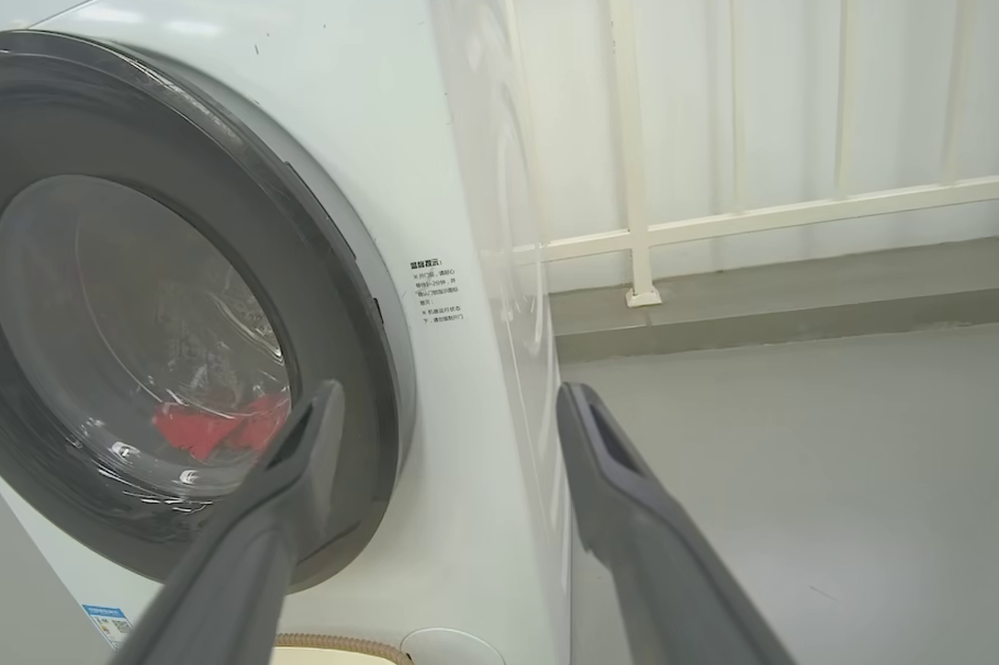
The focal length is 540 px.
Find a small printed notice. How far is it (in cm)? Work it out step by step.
Location: (436, 279)
Opposite edges: (431, 259), (443, 322)
Apparent size = √((443 - 431)² + (322 - 259)²) = 64 px
Real size ≈ 4.6 cm
Depth = focal length · real size / apparent size = 540 · 4.6 / 64 = 38.8 cm
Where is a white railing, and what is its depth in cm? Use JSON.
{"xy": [953, 191], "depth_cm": 106.7}
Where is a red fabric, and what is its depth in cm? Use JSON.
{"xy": [197, 429], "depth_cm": 57.1}
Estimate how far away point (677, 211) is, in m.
1.266
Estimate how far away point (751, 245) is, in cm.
130.6
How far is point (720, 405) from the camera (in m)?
0.999
